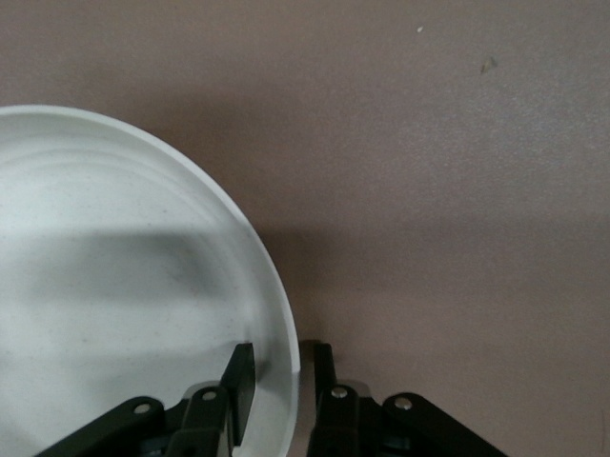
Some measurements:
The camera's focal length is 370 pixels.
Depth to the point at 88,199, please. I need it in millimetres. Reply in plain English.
155 millimetres, roughly.
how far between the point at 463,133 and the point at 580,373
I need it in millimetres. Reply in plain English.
I get 109 millimetres.
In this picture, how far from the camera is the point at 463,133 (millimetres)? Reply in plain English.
It's about 145 millimetres away.
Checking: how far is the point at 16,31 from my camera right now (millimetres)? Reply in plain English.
The depth is 156 millimetres.
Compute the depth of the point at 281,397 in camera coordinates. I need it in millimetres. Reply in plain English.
About 145 millimetres.
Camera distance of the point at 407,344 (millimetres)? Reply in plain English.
155 millimetres or so.
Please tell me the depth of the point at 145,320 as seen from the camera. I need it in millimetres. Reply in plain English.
Around 165 millimetres.
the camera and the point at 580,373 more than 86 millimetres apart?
Yes
